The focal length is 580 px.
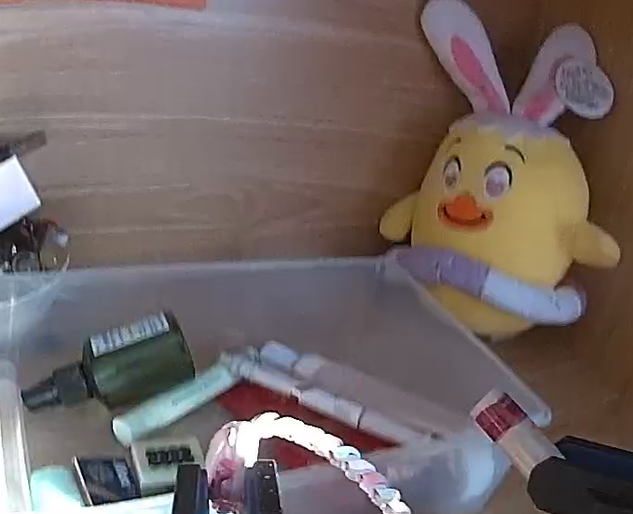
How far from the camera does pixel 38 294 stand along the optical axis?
0.901ft

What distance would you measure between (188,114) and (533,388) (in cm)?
33.0

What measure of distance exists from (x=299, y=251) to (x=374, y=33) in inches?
7.81

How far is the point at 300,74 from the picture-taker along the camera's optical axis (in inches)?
16.73

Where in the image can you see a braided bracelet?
(361,469)

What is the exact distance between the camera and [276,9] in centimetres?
39.2

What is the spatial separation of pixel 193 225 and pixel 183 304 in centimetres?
13.2

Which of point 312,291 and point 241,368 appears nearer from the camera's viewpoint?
point 241,368

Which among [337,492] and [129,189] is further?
[129,189]

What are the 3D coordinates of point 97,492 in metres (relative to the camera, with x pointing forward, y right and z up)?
(0.226, -0.096, -0.104)

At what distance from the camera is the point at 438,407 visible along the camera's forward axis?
303mm

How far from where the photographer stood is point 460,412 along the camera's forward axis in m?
0.313

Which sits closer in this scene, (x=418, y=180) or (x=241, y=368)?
(x=241, y=368)

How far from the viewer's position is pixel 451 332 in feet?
1.064

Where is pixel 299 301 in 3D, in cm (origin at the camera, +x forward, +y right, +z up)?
(35.9, -1.0, -2.8)

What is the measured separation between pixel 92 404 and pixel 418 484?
0.179 meters

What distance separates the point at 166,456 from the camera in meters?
0.251

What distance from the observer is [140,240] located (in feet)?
1.380
